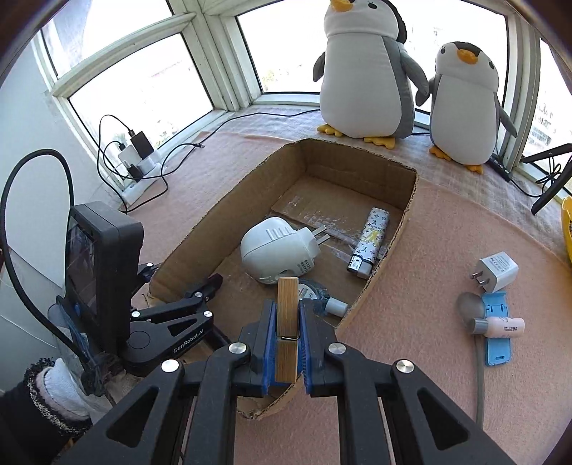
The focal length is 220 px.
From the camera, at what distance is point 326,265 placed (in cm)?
22.1

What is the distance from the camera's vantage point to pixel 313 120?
42.5cm

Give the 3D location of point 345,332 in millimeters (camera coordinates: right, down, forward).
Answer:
(52, 75, 185)

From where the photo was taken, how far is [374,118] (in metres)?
0.296

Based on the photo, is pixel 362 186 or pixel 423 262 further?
pixel 362 186

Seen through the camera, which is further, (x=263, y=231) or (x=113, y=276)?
(x=263, y=231)

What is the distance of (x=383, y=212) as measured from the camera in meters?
0.221

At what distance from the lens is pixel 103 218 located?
94mm

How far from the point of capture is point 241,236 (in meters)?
0.264

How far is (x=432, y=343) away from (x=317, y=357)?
15.3 cm

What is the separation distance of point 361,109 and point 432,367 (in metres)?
0.365

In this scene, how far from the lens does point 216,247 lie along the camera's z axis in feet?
0.792

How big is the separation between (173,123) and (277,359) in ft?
2.155

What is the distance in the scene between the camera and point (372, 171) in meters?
0.229

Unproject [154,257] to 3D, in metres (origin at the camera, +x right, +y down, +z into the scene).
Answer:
(-0.206, 0.013, 0.299)

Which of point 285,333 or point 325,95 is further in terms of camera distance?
point 325,95

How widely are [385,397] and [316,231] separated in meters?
0.191

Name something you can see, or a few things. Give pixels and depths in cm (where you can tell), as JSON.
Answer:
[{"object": "cardboard box", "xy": [384, 256]}, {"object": "wooden clothespin", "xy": [287, 329], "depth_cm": 11.5}]
